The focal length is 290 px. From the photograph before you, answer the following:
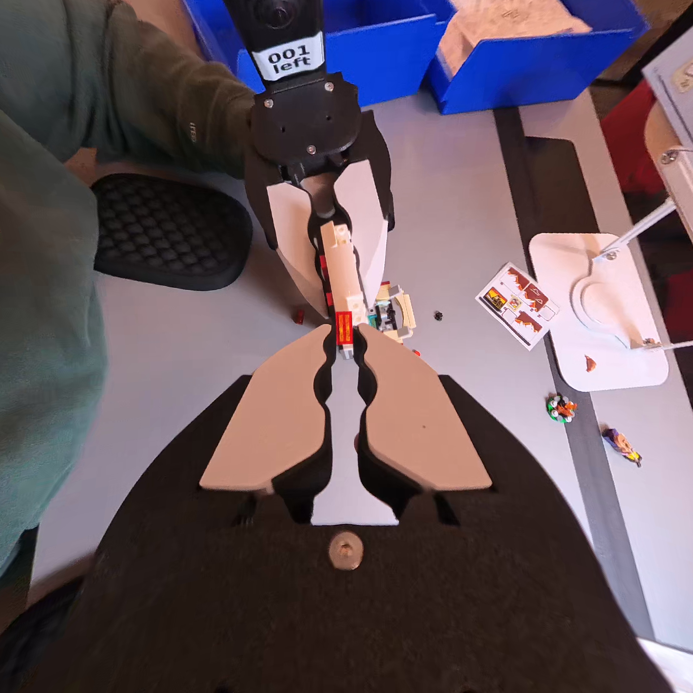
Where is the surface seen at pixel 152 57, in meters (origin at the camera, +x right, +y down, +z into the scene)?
(-0.183, -0.273, 0.275)

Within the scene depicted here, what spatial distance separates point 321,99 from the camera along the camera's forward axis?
185 millimetres

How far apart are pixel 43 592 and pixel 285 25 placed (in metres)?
0.454

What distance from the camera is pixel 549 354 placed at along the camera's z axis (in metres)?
0.380

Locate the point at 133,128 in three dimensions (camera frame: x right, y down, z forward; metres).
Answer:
(-0.229, -0.235, 0.313)

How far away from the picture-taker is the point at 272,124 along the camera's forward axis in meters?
0.187

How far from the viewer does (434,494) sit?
62 millimetres

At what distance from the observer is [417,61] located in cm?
39.6

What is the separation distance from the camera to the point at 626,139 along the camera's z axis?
1.398 meters

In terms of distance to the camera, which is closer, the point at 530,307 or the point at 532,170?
the point at 530,307

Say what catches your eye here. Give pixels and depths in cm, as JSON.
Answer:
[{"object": "build", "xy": [392, 311], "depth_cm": 27.9}, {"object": "sticker sheet", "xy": [515, 304], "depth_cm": 38.9}]

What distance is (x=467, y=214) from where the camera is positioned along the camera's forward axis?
41.4 cm

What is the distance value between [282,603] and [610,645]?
49 mm

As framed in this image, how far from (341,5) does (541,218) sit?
46.3 cm

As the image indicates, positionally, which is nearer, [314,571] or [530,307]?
[314,571]

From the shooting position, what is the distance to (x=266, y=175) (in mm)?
191

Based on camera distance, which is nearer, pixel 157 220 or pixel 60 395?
pixel 60 395

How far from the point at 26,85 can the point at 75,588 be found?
0.430m
